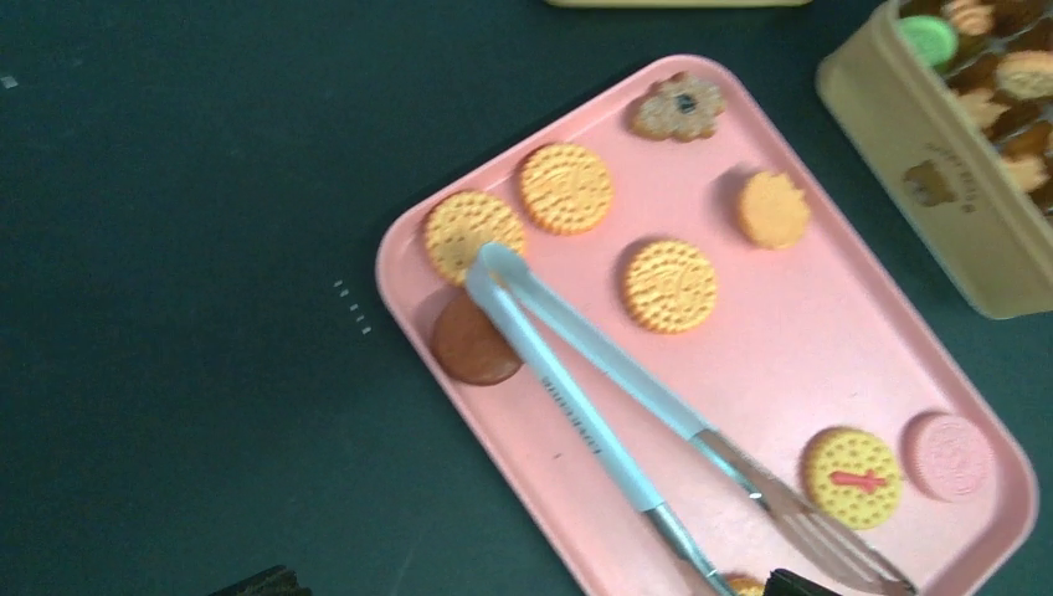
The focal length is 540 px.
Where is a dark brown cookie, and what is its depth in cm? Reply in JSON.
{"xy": [477, 356], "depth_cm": 24.0}
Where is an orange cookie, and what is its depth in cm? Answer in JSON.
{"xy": [473, 220], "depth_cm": 26.1}
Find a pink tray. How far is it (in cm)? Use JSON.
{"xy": [813, 354], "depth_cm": 28.0}
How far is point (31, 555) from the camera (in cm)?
22.4
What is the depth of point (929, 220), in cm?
29.4
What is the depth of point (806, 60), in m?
0.316
